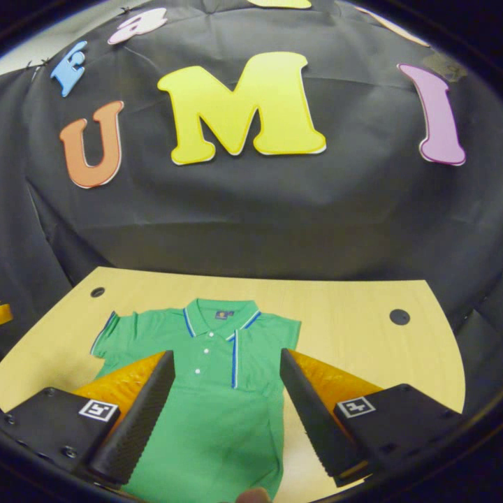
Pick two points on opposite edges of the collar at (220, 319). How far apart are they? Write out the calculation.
True span ≈ 15.6 cm
Edges: (184, 318), (254, 321)
Span in the image = √((254 − 184)² + (321 − 318)²) = 70 px
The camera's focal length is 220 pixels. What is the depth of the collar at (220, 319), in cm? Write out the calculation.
Depth = focal length × true span / span in the image = 220 × 15.6 / 70 = 49.0 cm
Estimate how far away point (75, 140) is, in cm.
48.6
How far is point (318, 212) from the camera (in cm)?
44.7
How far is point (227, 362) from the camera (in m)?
0.370
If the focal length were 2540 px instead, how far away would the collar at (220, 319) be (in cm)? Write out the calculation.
Depth = focal length × true span / span in the image = 2540 × 15.6 / 70 = 566.1 cm
